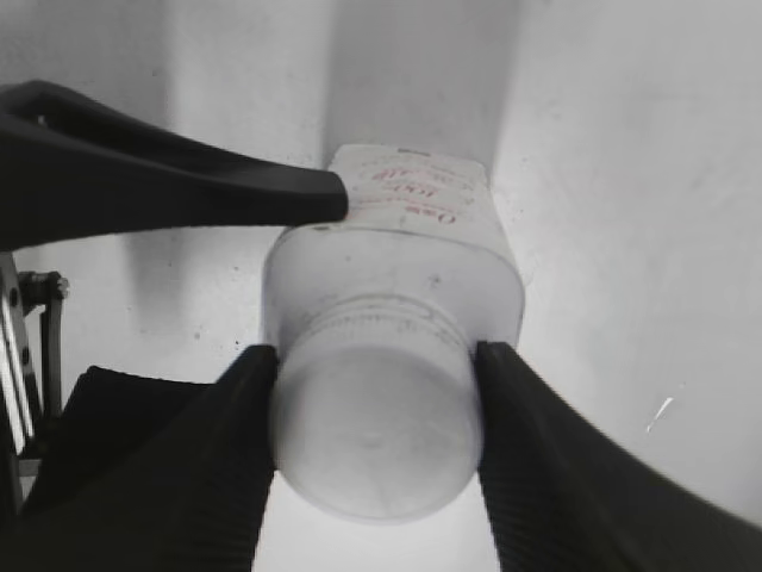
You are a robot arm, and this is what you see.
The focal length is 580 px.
Up/down to aim the jaws at the bottle near (x=382, y=298) (camera frame): up
